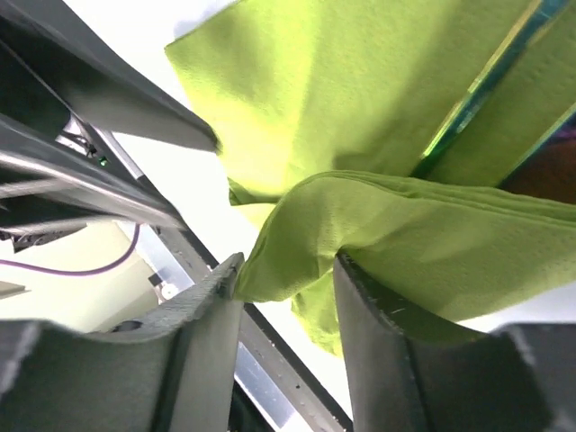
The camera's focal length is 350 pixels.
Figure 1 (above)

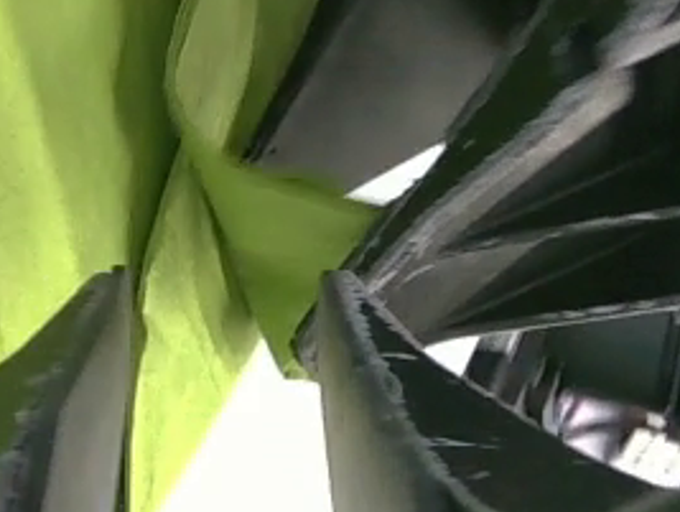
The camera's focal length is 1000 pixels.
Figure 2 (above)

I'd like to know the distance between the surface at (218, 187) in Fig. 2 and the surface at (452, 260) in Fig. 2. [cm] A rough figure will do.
It comes to 5 centimetres.
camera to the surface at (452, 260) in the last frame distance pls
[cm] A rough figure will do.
Close to 18 centimetres.
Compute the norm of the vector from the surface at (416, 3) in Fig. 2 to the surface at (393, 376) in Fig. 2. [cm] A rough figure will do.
roughly 12 centimetres
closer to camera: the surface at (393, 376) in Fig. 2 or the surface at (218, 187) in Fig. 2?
The closer one is the surface at (393, 376) in Fig. 2.
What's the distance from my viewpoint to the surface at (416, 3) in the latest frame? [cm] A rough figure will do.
Somewhere near 20 centimetres.
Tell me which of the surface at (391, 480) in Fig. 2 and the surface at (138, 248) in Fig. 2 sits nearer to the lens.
The surface at (391, 480) in Fig. 2 is closer.
